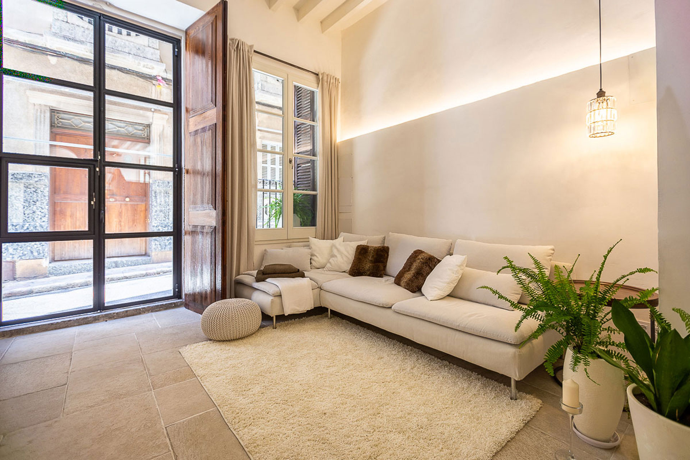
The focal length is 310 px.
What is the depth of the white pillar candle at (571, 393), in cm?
127.7
